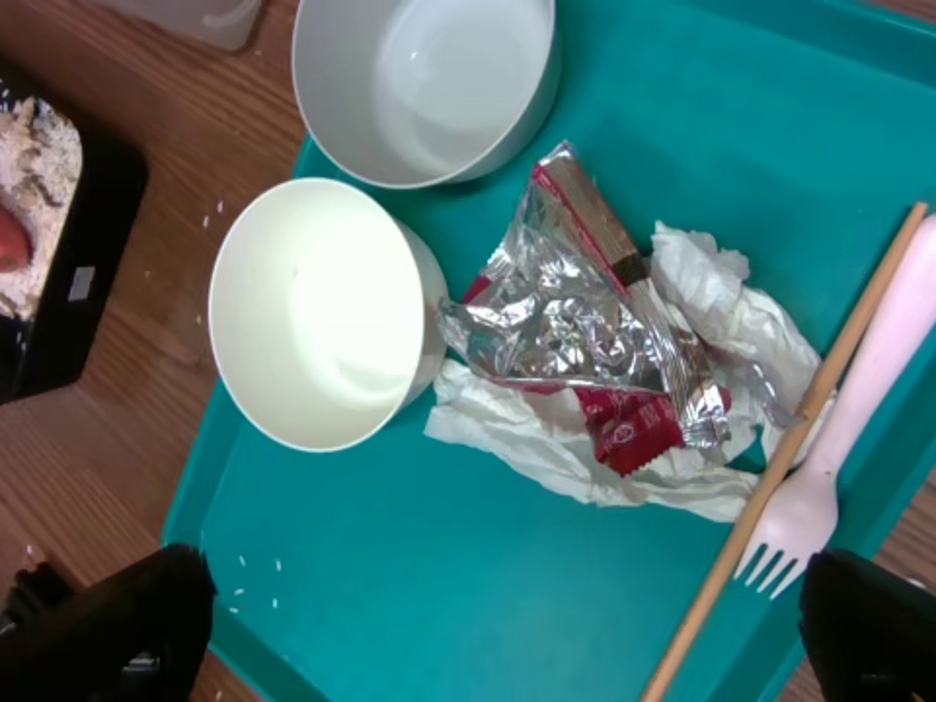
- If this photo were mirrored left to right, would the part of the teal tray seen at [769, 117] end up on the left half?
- Yes
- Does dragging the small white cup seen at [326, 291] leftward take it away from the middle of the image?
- Yes
